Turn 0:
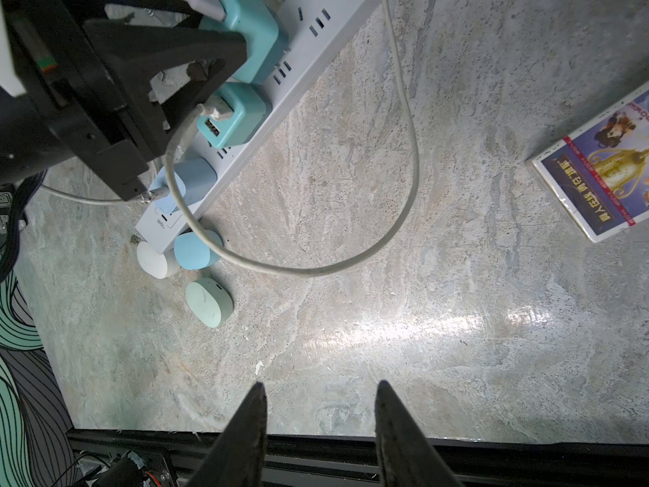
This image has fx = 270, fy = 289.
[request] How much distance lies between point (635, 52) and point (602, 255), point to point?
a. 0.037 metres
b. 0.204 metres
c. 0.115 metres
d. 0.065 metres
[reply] c
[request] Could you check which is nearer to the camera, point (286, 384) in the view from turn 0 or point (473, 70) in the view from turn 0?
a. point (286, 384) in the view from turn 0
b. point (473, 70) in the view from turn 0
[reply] b
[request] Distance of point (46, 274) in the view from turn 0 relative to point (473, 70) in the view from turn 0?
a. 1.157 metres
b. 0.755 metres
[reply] b
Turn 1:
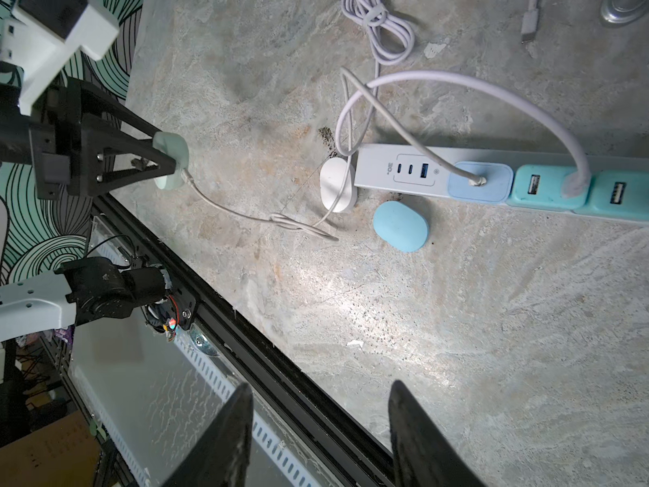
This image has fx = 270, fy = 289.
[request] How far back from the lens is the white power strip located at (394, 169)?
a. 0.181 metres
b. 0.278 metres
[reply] b
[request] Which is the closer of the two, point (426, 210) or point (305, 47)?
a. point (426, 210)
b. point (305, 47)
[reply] a
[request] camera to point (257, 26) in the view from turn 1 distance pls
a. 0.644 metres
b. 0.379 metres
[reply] b
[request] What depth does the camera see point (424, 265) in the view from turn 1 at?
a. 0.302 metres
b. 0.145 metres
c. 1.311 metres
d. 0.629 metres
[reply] a
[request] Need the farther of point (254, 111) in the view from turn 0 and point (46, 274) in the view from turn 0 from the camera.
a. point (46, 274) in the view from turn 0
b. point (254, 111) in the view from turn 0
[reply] a
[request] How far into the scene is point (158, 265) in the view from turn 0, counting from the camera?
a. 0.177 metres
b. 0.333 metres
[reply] b
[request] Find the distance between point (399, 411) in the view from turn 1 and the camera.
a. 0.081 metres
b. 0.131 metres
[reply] a
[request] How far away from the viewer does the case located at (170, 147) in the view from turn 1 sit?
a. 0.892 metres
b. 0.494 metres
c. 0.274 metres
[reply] c
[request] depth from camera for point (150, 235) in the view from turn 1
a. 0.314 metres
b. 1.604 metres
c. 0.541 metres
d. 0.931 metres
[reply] c
